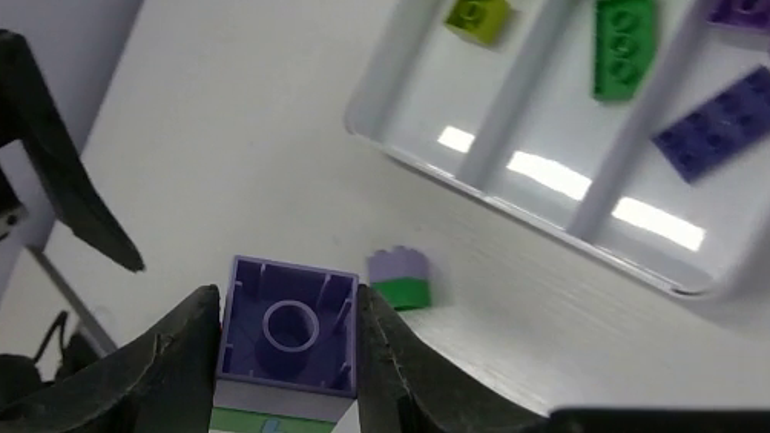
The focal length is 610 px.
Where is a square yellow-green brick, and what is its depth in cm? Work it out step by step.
Position in the image: (477, 16)
Opposite edges: (456, 2), (504, 26)
Size in the image = √((504 - 456)² + (26 - 2)²) = 54 px
Physical size ≈ 3.9 cm
Distance from the camera = focal length × physical size / size in the image = 610 × 3.9 / 54 = 44.1 cm
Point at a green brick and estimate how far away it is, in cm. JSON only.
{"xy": [625, 16], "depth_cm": 36.3}
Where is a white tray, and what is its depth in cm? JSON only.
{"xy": [505, 123], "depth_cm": 40.6}
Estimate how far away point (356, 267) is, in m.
0.478
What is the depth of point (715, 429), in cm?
3.3
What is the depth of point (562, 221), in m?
0.376
